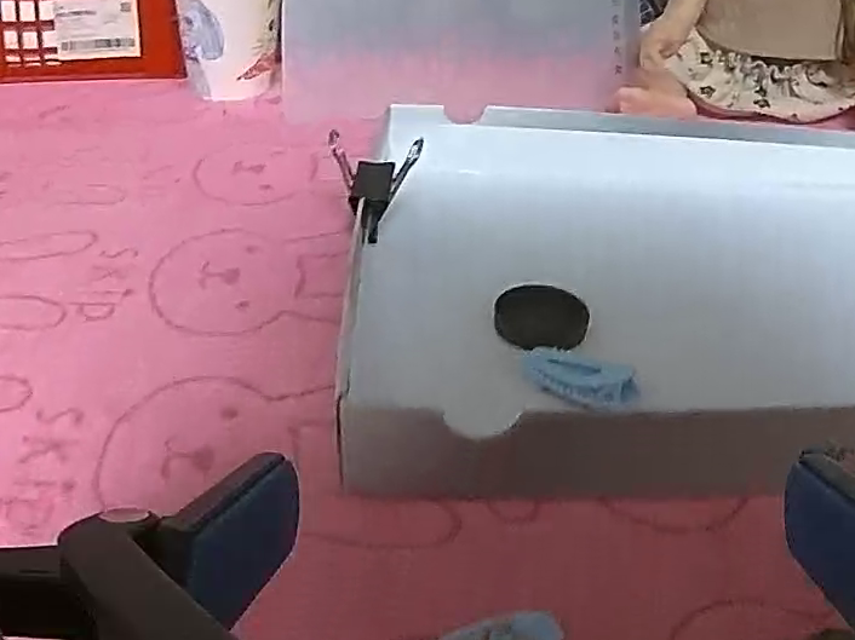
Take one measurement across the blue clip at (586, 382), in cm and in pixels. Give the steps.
Physical span ≈ 4.1 cm
Endpoints: (520, 361), (640, 399)
Apparent span = √((640 - 520)² + (399 - 361)²) = 126 px
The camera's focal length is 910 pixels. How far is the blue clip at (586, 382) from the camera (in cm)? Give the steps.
Distance from the camera = focal length · physical span / apparent span = 910 · 4.1 / 126 = 29.6 cm
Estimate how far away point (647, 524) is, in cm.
24.9
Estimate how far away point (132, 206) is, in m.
0.389
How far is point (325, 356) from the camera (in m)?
0.306
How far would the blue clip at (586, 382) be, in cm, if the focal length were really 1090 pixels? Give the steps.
Distance from the camera = focal length · physical span / apparent span = 1090 · 4.1 / 126 = 35.5 cm
